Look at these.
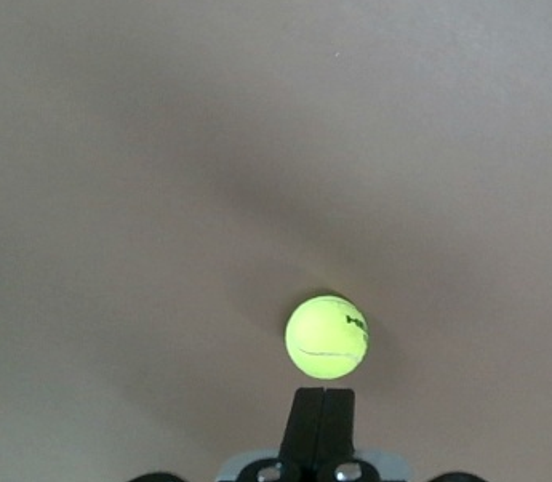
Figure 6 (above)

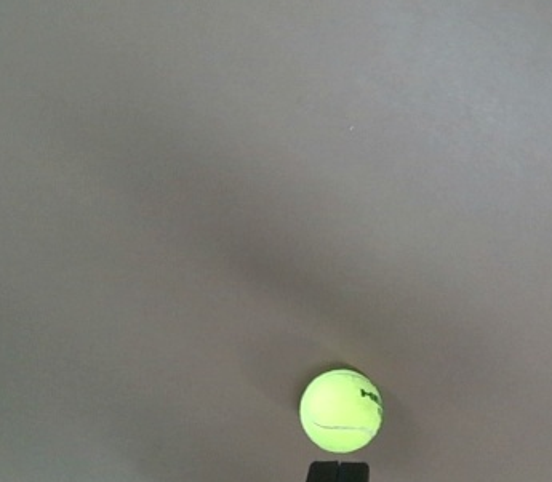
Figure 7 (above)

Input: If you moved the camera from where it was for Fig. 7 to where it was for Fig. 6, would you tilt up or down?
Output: down
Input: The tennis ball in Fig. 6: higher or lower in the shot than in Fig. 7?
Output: higher
